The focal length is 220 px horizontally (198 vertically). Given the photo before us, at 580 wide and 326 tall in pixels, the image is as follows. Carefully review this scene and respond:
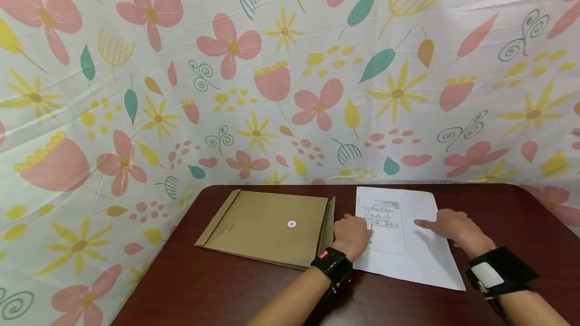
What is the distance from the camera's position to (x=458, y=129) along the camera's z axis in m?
0.506

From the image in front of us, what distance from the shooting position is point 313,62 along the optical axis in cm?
47.0

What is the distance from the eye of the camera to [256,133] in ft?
2.026

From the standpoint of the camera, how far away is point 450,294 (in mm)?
439

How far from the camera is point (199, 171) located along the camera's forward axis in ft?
2.535

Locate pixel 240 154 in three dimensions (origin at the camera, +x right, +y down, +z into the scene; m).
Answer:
(-0.159, -0.030, 0.692)

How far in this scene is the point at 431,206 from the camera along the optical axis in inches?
24.37

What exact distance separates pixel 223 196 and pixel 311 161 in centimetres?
37.0

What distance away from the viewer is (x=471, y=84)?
43.0cm

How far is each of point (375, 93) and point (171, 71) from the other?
495 millimetres

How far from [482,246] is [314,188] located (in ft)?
1.553

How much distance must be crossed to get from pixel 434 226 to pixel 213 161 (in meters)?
0.649

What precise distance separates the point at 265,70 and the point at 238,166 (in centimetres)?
36.7

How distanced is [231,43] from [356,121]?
14.13 inches

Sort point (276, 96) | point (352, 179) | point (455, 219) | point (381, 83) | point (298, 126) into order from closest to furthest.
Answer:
point (455, 219) < point (381, 83) < point (276, 96) < point (298, 126) < point (352, 179)

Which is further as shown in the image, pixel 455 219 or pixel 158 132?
pixel 158 132

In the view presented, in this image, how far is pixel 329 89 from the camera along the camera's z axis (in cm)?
51.1

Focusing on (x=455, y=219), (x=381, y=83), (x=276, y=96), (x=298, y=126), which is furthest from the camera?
(x=298, y=126)

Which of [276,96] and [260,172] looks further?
[260,172]

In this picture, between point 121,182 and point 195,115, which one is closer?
point 121,182

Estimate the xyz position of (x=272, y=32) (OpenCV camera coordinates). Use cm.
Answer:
(-3.5, -28.9, 43.0)

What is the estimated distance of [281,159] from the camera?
681mm

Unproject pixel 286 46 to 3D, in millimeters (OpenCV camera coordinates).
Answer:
(-7, -266, 445)
